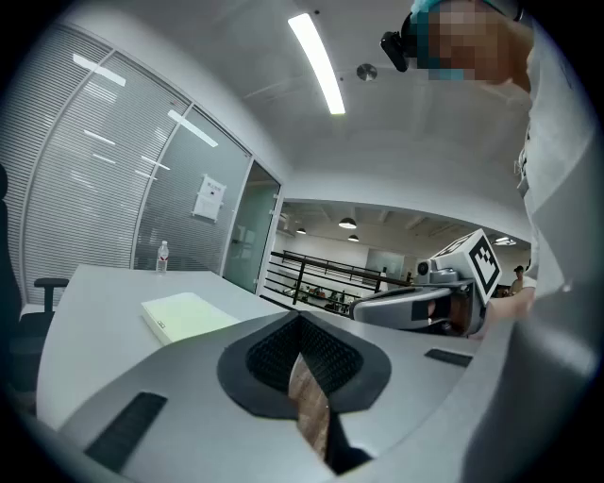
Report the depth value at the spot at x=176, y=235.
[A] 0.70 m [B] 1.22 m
[B] 1.22 m

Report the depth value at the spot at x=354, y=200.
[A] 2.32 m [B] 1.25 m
[A] 2.32 m

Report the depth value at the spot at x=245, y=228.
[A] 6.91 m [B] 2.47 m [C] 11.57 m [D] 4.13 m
[B] 2.47 m

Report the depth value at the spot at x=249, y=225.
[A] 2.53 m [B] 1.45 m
[A] 2.53 m

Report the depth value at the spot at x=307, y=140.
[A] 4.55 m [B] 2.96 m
[B] 2.96 m

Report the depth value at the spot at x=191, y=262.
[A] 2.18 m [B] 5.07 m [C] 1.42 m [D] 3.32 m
[C] 1.42 m

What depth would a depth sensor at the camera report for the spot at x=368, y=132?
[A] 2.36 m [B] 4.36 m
[A] 2.36 m

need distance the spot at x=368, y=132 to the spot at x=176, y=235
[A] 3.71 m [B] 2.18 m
[A] 3.71 m

